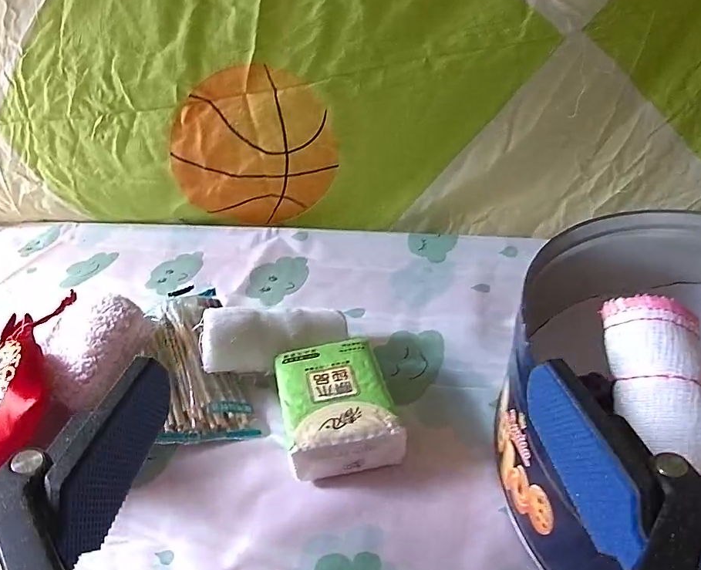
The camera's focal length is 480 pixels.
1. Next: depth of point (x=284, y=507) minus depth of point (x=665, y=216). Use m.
-0.069 m
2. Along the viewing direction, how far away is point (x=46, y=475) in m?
0.068 m
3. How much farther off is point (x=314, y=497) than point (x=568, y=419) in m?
0.098 m
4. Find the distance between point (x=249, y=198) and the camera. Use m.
0.398 m
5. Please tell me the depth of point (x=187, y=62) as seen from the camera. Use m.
0.320 m
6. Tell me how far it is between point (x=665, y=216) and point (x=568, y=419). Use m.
0.236 m
